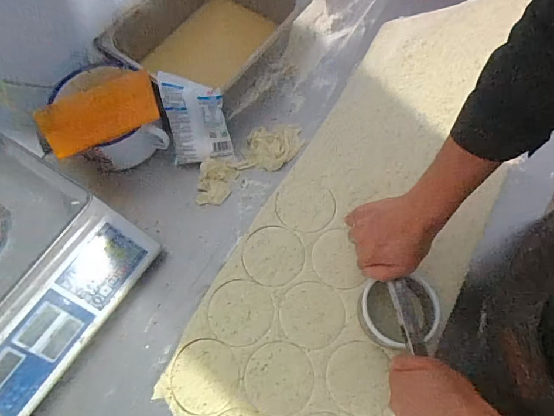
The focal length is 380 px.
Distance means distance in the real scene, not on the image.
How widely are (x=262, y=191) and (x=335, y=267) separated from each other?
0.187 meters

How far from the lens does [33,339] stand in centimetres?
52.1

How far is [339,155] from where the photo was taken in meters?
0.699

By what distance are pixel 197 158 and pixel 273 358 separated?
361 mm

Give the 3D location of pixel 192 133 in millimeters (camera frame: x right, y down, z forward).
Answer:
(-146, -129, 659)

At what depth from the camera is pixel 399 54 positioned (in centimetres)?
79.7

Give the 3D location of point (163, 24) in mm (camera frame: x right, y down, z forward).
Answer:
(-244, -391, 816)

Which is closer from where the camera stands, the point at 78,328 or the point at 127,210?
the point at 78,328

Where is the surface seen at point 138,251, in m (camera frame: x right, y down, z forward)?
(-0.216, 0.067, 0.596)

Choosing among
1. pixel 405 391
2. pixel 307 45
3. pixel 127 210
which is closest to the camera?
pixel 405 391

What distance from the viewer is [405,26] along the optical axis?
831 millimetres

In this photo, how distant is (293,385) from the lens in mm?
550

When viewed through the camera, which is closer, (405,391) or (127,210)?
(405,391)

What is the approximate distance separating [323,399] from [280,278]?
0.182 metres

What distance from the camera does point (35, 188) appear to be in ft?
1.796

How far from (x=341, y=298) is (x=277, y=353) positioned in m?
0.127

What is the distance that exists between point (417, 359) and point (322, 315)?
151 mm

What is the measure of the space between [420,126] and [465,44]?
241 mm

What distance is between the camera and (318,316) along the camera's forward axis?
58.6 cm

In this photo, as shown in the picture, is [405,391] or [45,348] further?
[45,348]

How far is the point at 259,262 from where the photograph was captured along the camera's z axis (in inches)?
24.28

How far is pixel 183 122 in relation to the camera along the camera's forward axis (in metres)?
0.648

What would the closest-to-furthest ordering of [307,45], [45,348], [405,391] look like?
[405,391]
[45,348]
[307,45]
